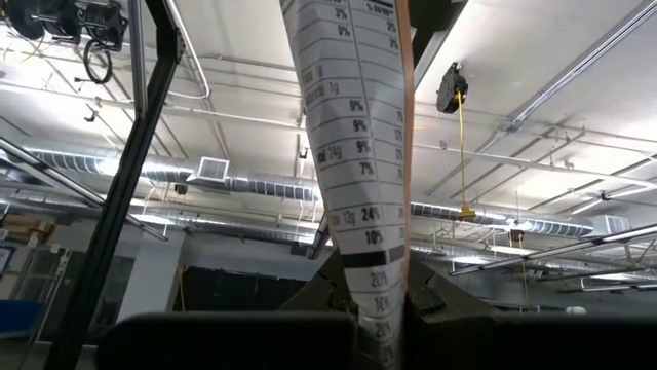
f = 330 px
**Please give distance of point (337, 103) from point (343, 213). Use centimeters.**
Roughly 2.4 centimeters

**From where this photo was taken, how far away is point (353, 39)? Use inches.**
Roughly 3.0 inches

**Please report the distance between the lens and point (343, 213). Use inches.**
Roughly 2.8 inches

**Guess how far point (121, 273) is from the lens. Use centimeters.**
Roughly 426.6 centimeters

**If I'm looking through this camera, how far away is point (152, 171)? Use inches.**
Roughly 138.6 inches

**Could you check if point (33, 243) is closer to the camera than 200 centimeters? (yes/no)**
No

